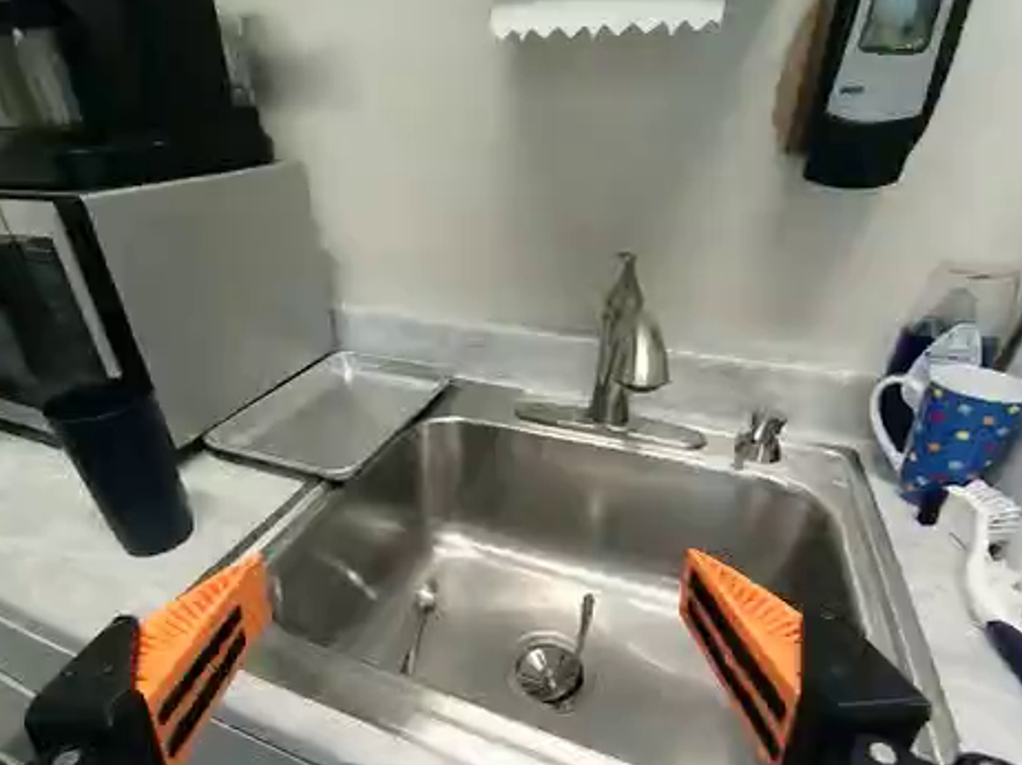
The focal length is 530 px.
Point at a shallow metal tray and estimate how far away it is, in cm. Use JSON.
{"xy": [326, 412], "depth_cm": 78.7}
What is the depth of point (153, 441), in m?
0.493
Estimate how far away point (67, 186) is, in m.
0.525
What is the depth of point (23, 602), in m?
0.493
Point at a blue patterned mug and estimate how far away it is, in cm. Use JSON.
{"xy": [965, 430], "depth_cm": 52.0}
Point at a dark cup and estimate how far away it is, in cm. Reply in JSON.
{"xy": [120, 469], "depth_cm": 47.7}
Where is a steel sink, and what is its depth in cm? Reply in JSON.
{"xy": [571, 514], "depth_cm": 76.2}
